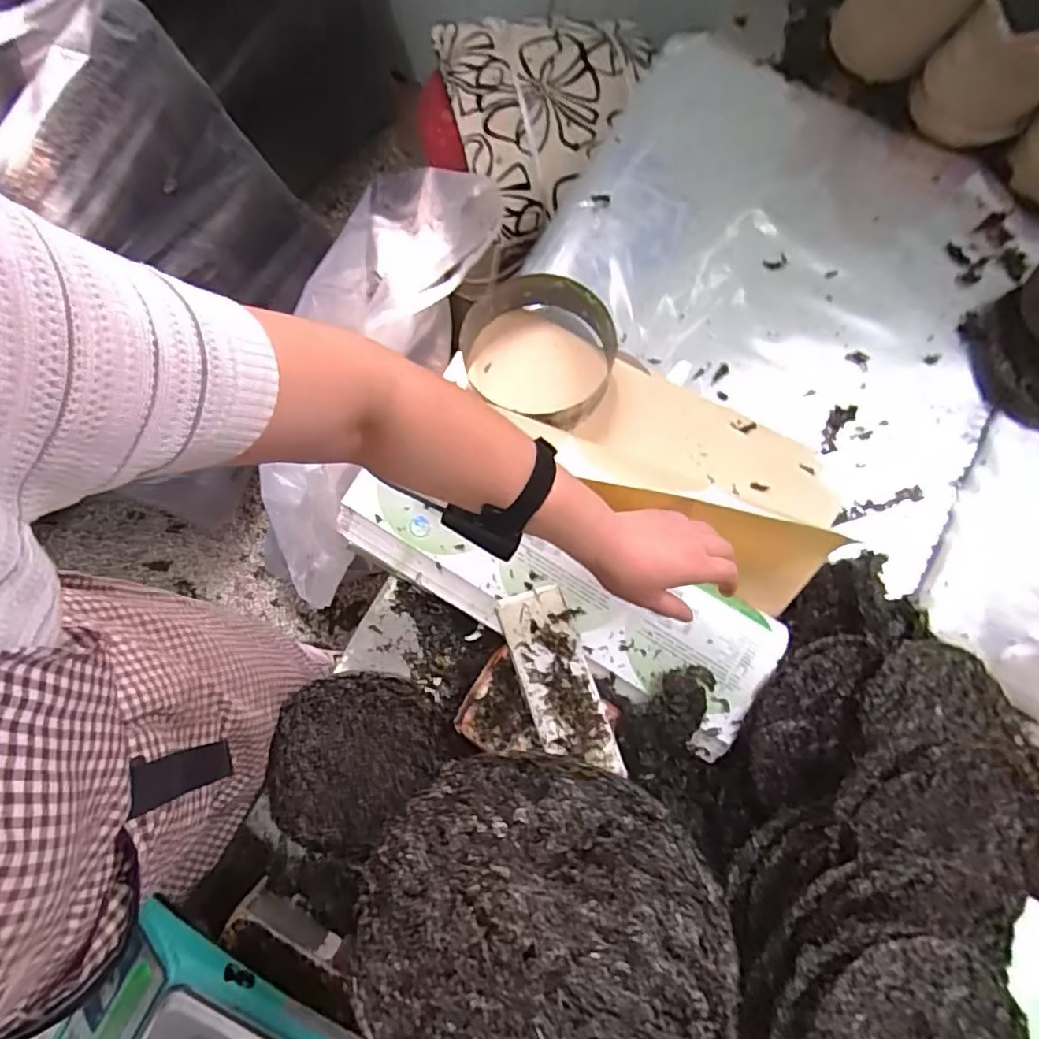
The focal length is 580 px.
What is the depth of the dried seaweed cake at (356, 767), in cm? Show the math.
Edge pixels: (356, 674), (356, 863)
Actual size: about 21.0 cm
Size in the image = 863 - 674 = 189 px
Distance from the camera = focal length * actual size / size in the image = 580 * 21.0 / 189 = 64.4 cm
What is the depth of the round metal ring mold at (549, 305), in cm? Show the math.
Edge pixels: (459, 348), (618, 348)
Actual size: about 19.2 cm
Size in the image = 618 - 459 = 159 px
Distance from the camera = focal length * actual size / size in the image = 580 * 19.2 / 159 = 70.0 cm
